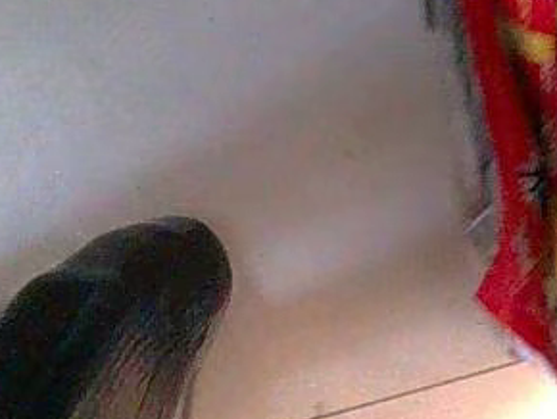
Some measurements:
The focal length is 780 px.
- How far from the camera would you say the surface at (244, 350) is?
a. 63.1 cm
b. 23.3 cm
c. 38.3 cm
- a. 63.1 cm
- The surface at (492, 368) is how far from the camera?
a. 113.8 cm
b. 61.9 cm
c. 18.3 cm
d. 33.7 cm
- b. 61.9 cm
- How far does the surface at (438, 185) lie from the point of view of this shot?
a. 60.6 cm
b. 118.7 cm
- a. 60.6 cm
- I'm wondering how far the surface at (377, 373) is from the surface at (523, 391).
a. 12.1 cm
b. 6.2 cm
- a. 12.1 cm
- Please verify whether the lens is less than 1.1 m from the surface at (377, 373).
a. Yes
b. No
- a. Yes
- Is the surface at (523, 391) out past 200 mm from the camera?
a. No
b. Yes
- b. Yes
